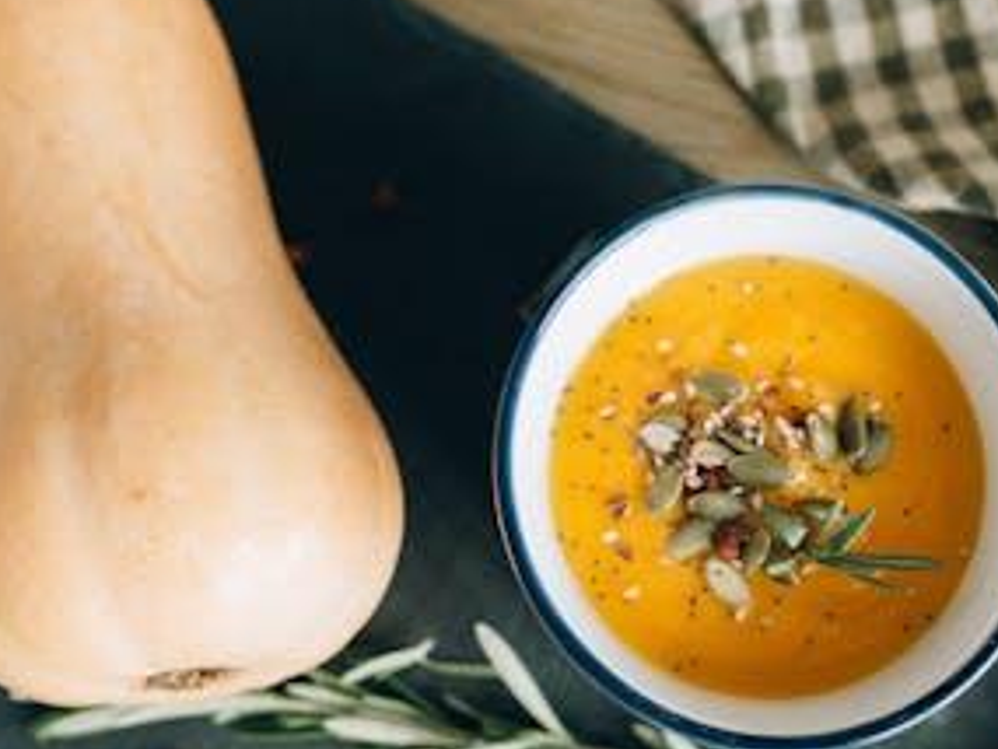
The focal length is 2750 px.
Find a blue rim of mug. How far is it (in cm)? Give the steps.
Position in the image: (583, 645)
Edge pixels: (548, 288), (982, 666)
Apparent size = sqrt((982 - 548)^2 + (666 - 288)^2) = 576 px
True size ≈ 9.3 cm
Depth = focal length * true size / apparent size = 2750 * 9.3 / 576 = 44.4 cm
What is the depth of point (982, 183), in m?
0.497
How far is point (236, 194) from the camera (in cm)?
46.8
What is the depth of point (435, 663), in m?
0.499
